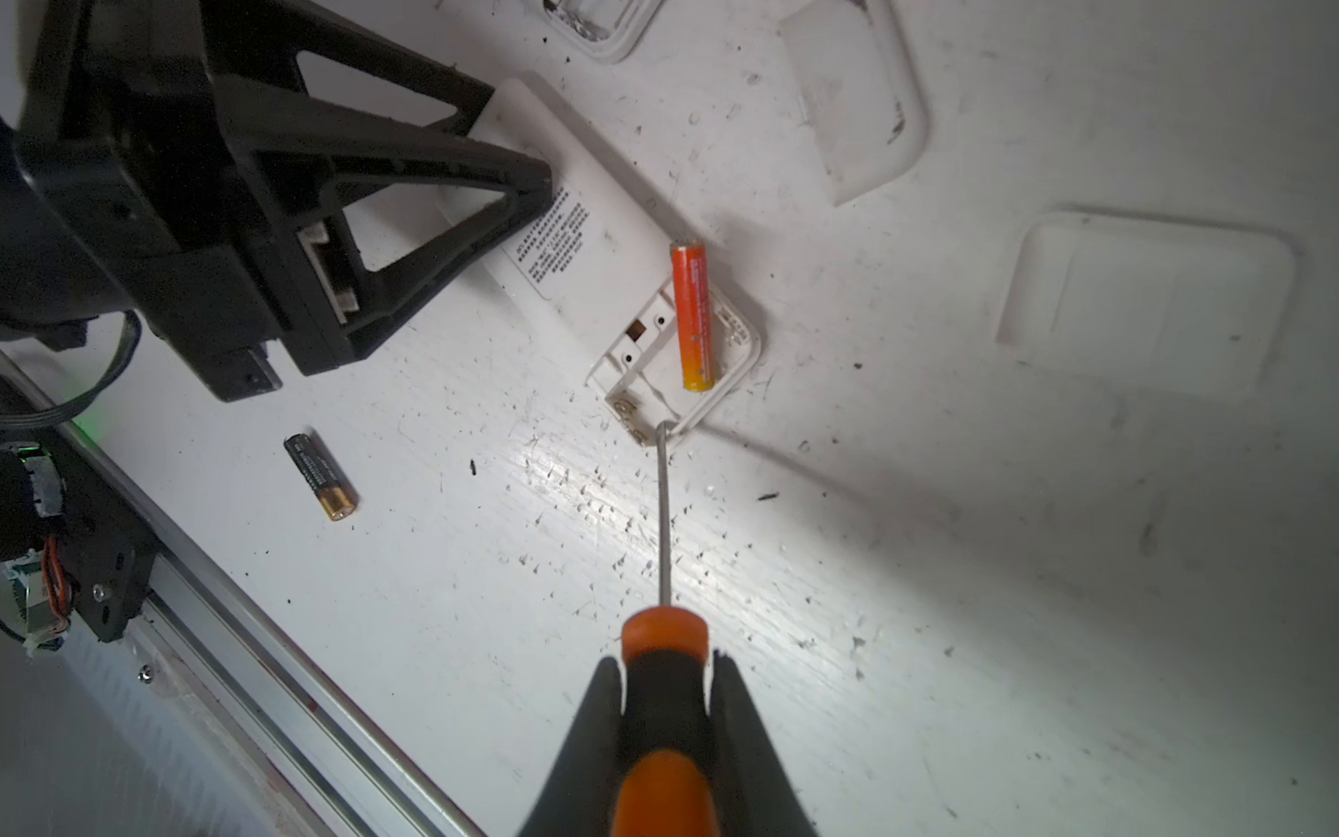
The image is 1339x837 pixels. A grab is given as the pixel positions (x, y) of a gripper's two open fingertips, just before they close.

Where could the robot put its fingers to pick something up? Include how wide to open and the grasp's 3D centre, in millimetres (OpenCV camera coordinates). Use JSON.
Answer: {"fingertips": [[310, 495], [342, 452]], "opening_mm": 31, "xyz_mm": [-159, 27, 219]}

